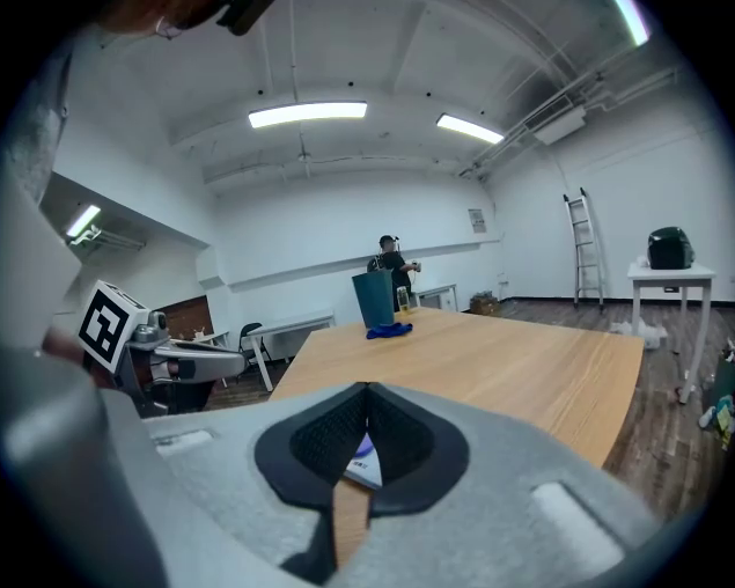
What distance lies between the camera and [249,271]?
94.23 inches

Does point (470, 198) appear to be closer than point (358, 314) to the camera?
No

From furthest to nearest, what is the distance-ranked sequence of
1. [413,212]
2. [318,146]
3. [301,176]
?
[413,212] > [301,176] > [318,146]

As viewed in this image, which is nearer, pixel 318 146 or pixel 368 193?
pixel 318 146

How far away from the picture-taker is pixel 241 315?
7.928ft

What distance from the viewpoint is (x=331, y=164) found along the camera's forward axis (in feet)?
7.995

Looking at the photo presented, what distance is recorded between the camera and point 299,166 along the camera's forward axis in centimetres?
225.0

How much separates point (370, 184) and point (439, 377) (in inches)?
126.91

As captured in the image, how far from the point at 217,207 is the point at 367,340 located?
3398mm

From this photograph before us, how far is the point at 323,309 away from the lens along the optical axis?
2644 mm

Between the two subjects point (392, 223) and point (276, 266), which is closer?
point (276, 266)

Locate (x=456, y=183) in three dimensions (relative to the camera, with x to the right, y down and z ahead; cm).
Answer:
(192.3, -240.1, 316.1)

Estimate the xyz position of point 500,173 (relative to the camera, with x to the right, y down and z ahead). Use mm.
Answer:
(2937, -2690, 2826)

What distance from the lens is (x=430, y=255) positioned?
3.067m

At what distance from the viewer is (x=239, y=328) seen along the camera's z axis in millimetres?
2323

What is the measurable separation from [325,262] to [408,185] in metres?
2.100

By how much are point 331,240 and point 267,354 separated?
2015 mm

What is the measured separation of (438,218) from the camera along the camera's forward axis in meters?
3.052

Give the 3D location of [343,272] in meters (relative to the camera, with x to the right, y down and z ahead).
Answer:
(-0.387, -0.341, 2.742)

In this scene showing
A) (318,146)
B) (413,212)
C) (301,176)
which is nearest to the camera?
(318,146)

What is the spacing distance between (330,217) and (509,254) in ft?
12.538

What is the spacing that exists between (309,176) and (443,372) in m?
3.236

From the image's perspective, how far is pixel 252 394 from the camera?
1660 millimetres
